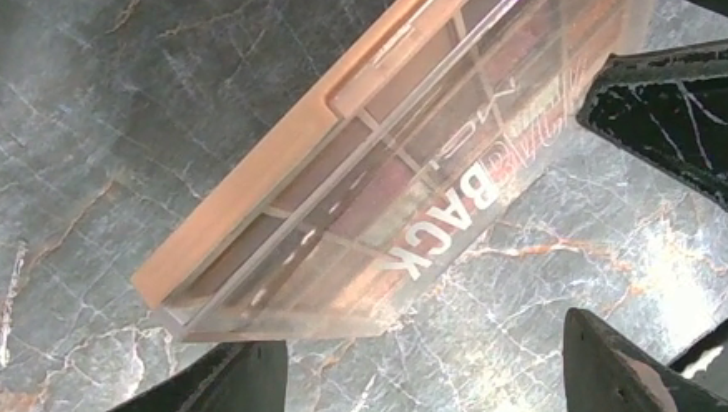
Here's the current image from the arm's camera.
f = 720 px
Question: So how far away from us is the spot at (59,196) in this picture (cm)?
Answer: 18.9 cm

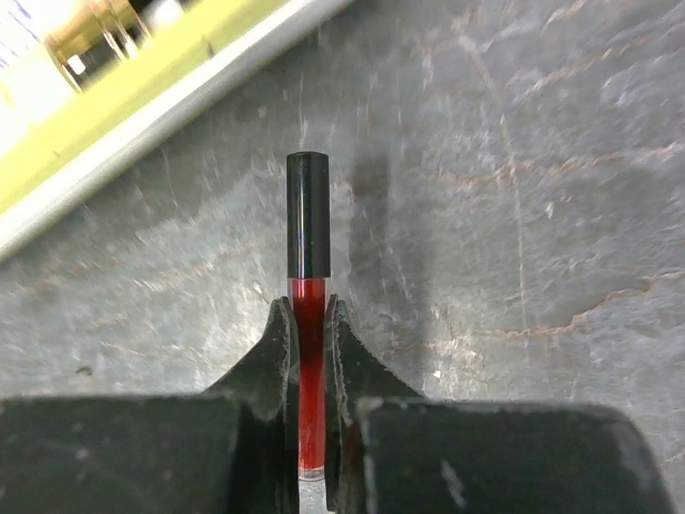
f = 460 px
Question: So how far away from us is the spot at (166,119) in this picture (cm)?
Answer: 13.9 cm

